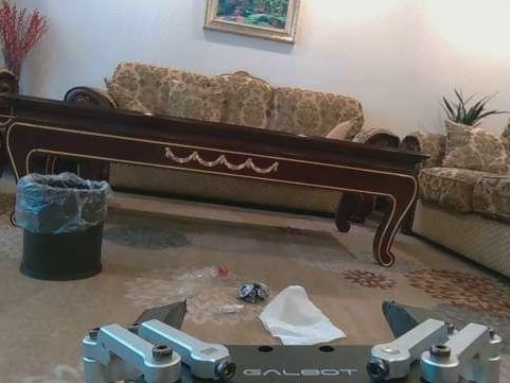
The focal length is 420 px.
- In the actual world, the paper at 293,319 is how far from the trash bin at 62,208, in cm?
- About 68.9 cm apart.
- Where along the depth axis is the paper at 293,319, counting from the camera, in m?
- The paper at 293,319 sits about 1.074 m away.
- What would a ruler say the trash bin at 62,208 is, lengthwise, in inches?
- Best guess, 12.6 in.
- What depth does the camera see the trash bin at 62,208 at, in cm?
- The camera is 112.3 cm from the trash bin at 62,208.
